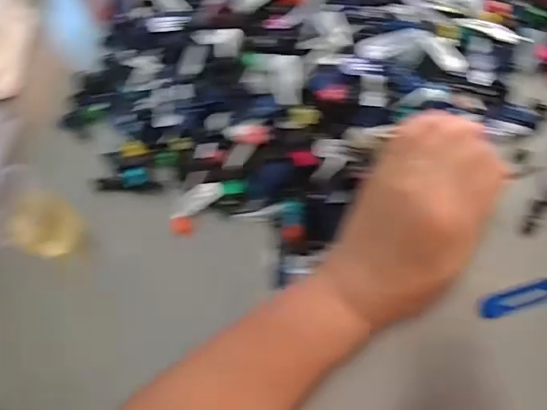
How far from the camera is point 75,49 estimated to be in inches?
25.62

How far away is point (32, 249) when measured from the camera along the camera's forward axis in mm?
402

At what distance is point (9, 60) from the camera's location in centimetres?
49.0

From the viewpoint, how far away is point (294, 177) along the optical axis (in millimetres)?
366

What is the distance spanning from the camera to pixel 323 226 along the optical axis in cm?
35.3
